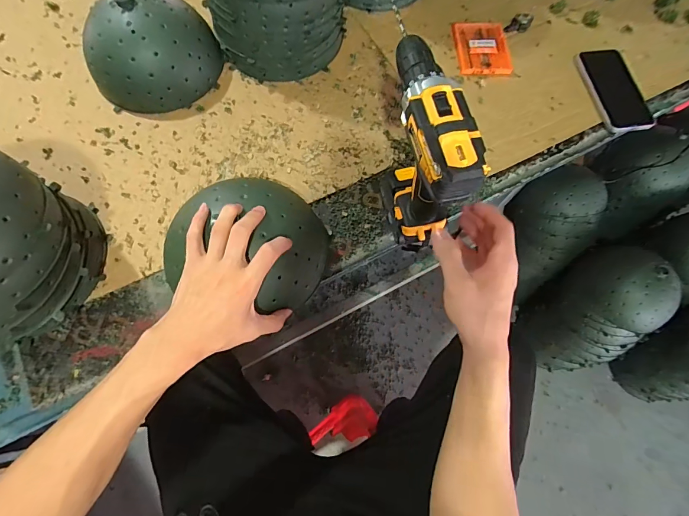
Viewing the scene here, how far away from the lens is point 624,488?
41.90 inches

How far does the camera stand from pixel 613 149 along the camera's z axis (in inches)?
41.86

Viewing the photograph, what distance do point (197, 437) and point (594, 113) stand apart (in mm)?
825

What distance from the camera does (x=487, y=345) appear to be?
338mm

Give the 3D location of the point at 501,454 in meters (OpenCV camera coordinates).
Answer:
(0.149, 0.186, 0.345)

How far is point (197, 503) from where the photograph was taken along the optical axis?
0.49 meters

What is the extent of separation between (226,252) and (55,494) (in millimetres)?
244

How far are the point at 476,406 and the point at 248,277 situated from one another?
256 millimetres

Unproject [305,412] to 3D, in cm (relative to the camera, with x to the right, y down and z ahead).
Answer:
(-11.9, 47.8, 112.4)

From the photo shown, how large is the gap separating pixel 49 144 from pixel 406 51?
1.808 ft

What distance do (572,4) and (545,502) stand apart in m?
1.27

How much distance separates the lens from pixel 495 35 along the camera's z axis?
0.66 metres

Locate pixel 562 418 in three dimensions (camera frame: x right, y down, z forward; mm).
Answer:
(679, 502, 1138)

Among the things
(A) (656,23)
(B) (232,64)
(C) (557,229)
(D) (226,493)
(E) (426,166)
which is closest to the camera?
(E) (426,166)

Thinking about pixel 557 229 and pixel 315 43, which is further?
pixel 557 229

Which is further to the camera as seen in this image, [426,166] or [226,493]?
[226,493]

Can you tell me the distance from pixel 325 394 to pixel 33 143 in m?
0.94

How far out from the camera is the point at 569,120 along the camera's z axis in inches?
24.36

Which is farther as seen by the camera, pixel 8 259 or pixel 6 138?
pixel 6 138

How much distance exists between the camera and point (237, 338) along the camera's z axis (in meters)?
0.39

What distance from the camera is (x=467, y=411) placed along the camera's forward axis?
1.162ft

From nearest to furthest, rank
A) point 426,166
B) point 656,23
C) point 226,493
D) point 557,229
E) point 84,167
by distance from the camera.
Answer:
point 426,166 < point 226,493 < point 84,167 < point 656,23 < point 557,229

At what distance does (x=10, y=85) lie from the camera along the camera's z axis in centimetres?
60.3
